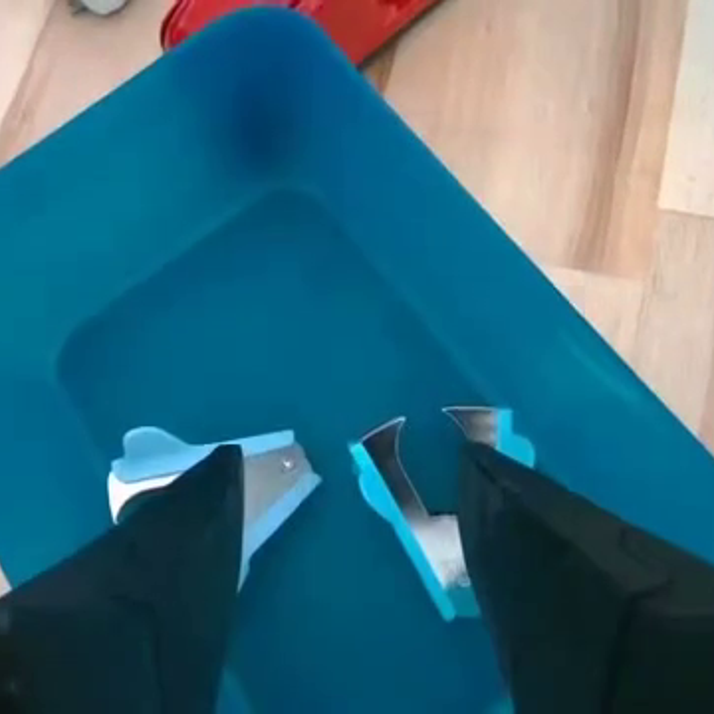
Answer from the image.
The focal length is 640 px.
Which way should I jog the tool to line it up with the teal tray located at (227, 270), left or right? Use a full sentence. Relative to the end effector, the teal tray located at (227, 270) falls on the left.
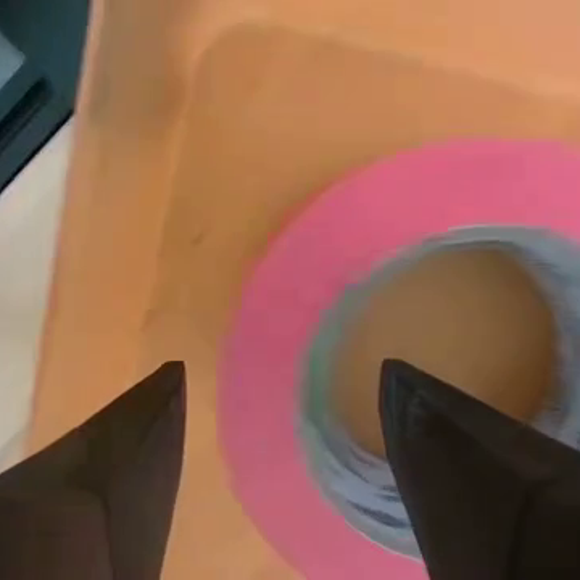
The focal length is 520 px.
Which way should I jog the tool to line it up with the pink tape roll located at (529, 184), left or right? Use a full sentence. Relative to the end effector, the pink tape roll located at (529, 184) falls on the right.
